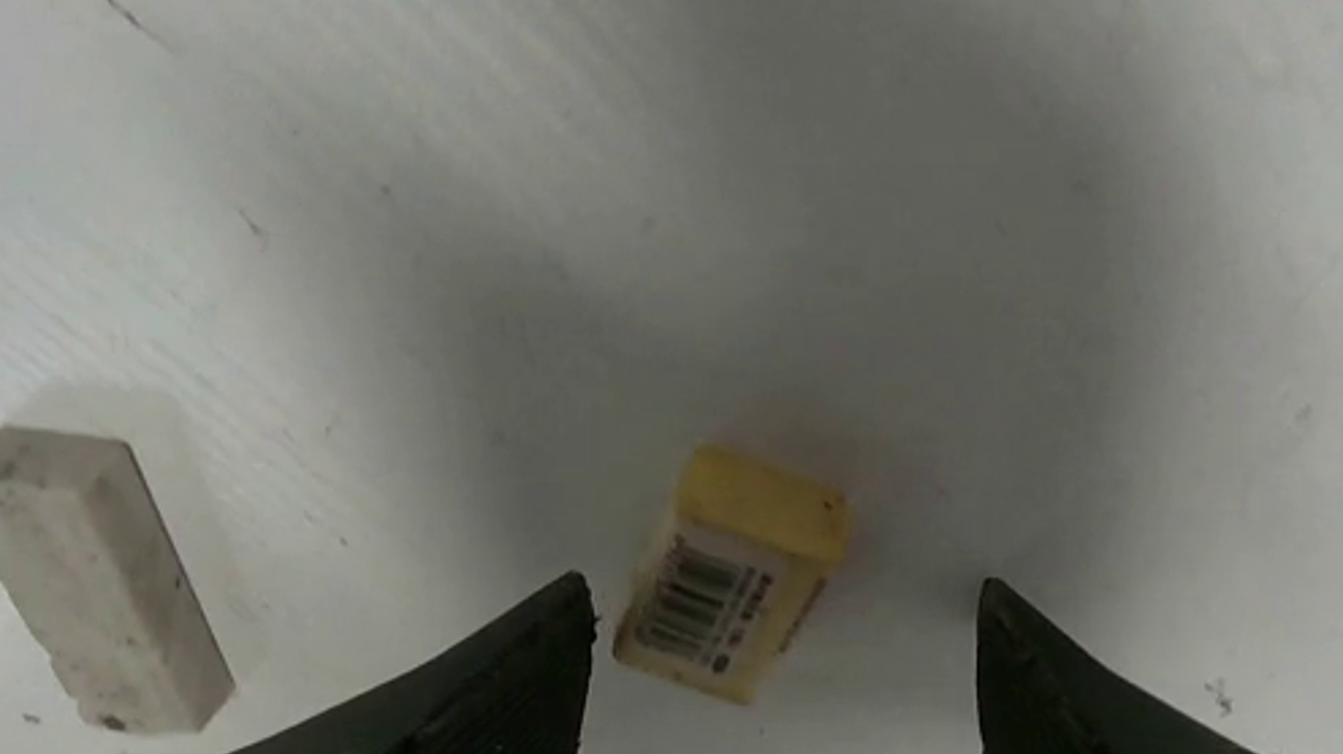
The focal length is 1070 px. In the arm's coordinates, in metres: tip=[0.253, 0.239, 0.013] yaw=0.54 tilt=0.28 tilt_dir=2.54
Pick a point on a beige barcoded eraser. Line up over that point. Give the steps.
Beige barcoded eraser: pixel (750, 546)
Where the gripper would land: (780, 600)
Gap right in the picture ≈ -0.002 m
Gap up in the picture ≈ 0.018 m
Picture right, in the arm's axes = (cos(yaw), sin(yaw)) = (cos(0.54), sin(0.54)) = (0.858, 0.514)
Picture up, in the arm's axes = (-sin(yaw), cos(yaw)) = (-0.514, 0.858)
Move = gap right × picture right + gap up × picture up = -0.002 × (0.858, 0.514) + 0.018 × (-0.514, 0.858) = (-0.011, 0.014) m
New position = tip + move = (0.253, 0.239) + (-0.011, 0.014) = (0.242, 0.253) m
Distance to move = √((-0.011)² + 0.014²) = 0.018 m
Lined up before the move (within 0.02 m)? 0.018 < 0.02, so yes
